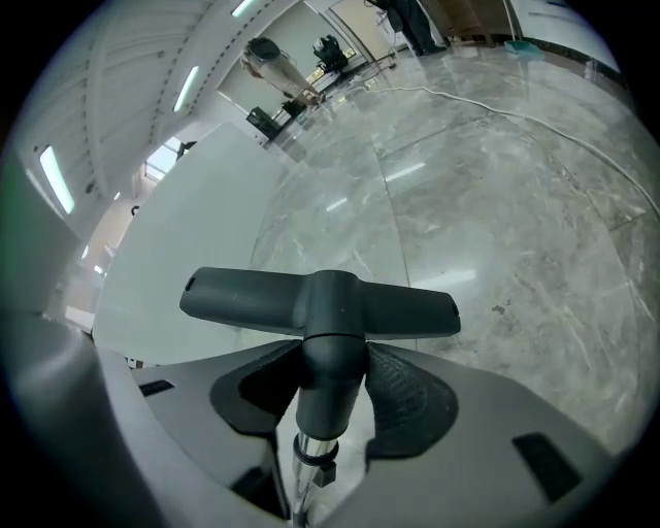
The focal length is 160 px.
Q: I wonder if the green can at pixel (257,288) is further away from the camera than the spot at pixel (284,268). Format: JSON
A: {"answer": null}
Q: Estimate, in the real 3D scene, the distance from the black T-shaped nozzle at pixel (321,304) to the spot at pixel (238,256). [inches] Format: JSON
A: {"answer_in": 29.4}
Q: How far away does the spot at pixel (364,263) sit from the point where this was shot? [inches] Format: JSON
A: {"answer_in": 12.5}
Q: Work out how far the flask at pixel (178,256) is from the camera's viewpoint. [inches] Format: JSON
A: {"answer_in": null}
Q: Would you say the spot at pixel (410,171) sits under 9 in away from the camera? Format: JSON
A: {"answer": false}
